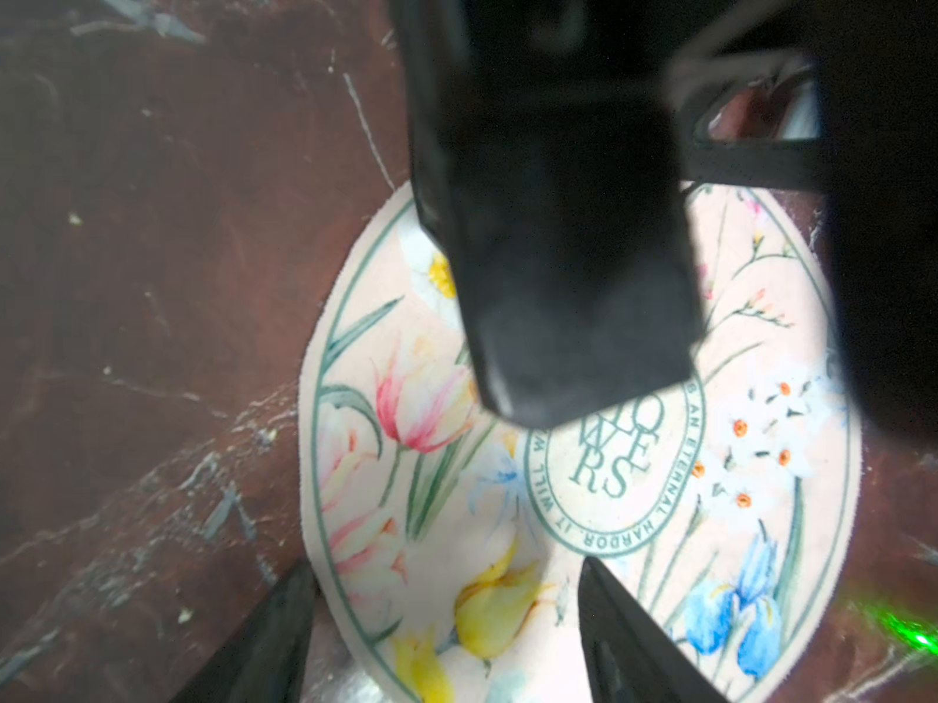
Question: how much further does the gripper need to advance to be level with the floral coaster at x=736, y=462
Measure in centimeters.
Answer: Close to 3.3cm.

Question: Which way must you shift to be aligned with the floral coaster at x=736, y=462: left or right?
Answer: The answer is right.

